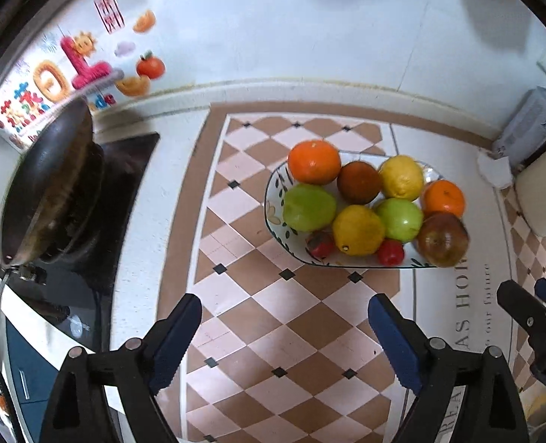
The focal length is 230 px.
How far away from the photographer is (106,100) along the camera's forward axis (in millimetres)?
364

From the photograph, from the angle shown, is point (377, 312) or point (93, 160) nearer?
point (377, 312)

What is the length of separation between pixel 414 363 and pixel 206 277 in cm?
26.0

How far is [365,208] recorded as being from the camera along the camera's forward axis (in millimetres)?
233

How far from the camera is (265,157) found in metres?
0.341

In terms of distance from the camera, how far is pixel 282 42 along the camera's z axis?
10.94 inches

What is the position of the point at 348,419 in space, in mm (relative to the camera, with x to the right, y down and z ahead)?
(90, 244, 194)

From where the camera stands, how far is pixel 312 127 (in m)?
0.357

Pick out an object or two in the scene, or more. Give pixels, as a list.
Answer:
- glass plate (272, 204)
- black pan (52, 185)

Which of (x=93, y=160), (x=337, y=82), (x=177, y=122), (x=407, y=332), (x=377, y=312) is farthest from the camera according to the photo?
(x=177, y=122)

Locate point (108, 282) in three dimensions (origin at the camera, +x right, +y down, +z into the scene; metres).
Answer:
(-0.258, 0.091, 0.284)

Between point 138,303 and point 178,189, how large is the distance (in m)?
0.181

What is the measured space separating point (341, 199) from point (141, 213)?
30.2 centimetres

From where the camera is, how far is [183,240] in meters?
0.302

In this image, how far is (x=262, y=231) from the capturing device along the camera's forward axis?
0.297 m

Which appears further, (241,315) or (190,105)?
(190,105)

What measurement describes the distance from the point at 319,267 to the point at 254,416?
21.0 cm

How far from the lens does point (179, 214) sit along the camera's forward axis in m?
0.317
